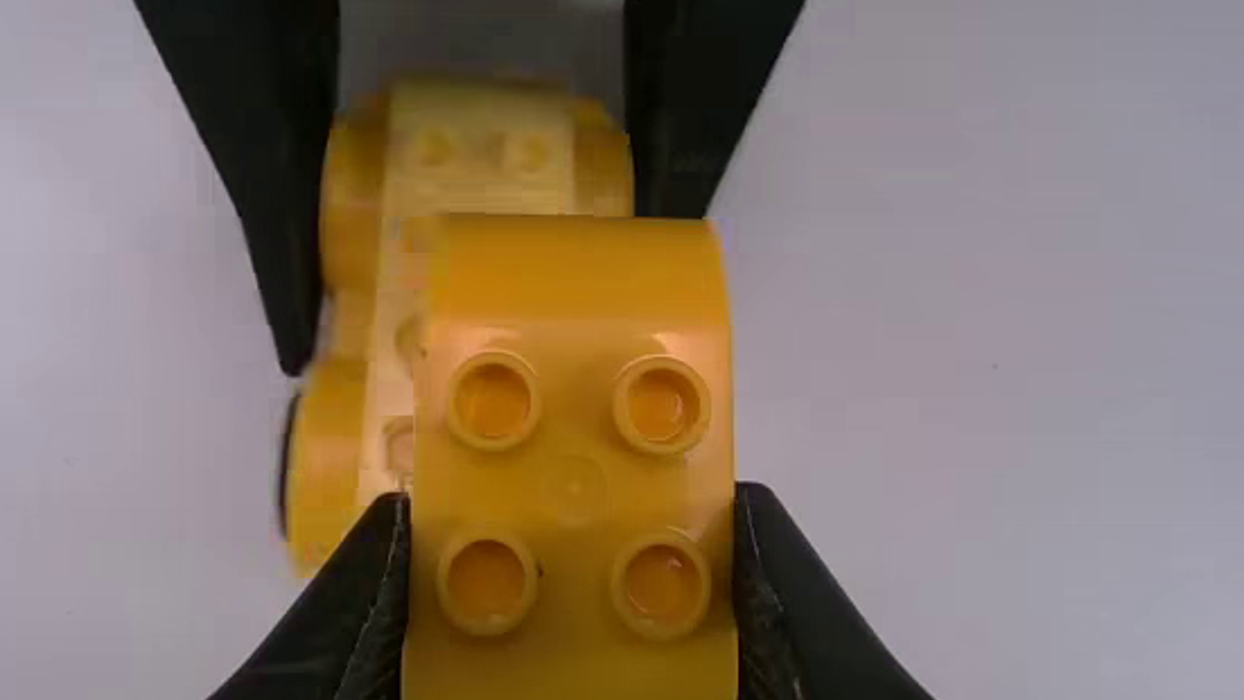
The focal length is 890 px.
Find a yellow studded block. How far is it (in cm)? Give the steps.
Location: (570, 633)
Opposite edges: (414, 487), (732, 487)
Size in the image = 732 - 414 = 318 px
True size ≈ 3.0 cm
Depth = focal length · true size / size in the image = 890 · 3.0 / 318 = 8.4 cm
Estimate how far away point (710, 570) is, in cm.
8.1
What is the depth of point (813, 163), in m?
0.191
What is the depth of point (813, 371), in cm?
17.8
